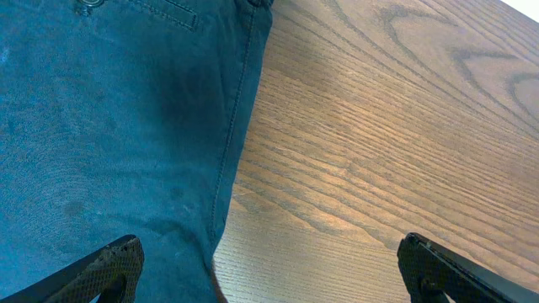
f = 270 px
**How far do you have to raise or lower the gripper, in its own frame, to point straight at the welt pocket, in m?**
0.074 m up.

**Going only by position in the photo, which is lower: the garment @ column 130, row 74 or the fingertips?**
The fingertips.

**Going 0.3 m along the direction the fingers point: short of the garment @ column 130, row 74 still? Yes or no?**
No.

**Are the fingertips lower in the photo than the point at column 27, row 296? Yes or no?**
No.

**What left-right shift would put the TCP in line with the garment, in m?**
0.098 m left.

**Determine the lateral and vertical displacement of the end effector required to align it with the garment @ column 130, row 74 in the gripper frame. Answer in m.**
0.098 m left, then 0.037 m up.

